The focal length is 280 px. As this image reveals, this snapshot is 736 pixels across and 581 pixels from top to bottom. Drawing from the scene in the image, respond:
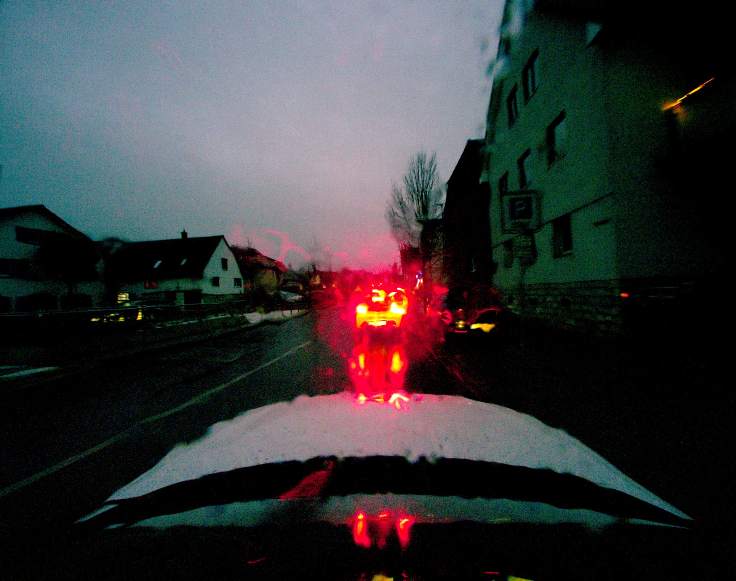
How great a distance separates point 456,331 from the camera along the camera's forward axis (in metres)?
7.37

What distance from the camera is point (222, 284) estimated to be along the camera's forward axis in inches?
1410

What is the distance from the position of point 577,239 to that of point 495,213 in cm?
311

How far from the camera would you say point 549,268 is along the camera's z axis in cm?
895

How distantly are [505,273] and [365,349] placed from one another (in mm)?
7469

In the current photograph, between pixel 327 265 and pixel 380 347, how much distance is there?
27.7 meters

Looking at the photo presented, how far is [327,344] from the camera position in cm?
816

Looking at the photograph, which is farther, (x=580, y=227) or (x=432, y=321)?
(x=432, y=321)

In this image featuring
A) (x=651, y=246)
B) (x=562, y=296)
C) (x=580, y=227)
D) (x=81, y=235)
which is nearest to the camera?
(x=651, y=246)

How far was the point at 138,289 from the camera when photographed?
3300cm

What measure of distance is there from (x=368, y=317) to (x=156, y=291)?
1362 inches

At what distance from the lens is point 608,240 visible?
6407 mm

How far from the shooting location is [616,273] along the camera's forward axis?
6.22m

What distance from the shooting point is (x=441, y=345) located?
295 inches

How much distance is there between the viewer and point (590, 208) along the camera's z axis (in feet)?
22.8

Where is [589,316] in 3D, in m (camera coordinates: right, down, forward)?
(5.64, 0.71, 7.19)

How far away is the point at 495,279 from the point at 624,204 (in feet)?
25.7

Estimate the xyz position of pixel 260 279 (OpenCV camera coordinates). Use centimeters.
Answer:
(-2106, -167, 5136)

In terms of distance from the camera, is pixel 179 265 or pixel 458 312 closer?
pixel 458 312

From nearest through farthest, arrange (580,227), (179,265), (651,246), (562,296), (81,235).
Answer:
(651,246), (580,227), (562,296), (81,235), (179,265)

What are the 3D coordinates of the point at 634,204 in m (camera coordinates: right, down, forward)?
(5.87, -1.86, 6.19)

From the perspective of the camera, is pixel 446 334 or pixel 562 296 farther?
pixel 562 296

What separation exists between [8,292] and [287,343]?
21860 mm
